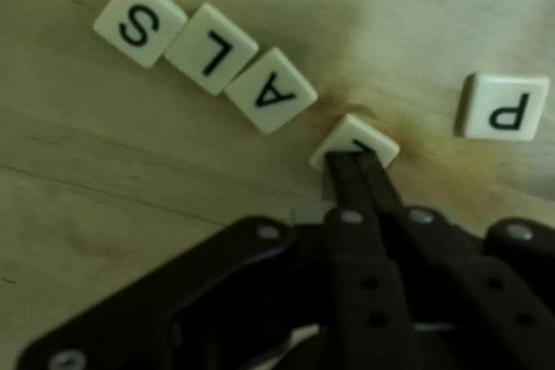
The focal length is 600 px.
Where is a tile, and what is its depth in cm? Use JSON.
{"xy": [212, 50], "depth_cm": 15.8}
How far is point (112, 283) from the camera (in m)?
0.205
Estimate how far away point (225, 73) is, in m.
0.160
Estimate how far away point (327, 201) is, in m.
0.154
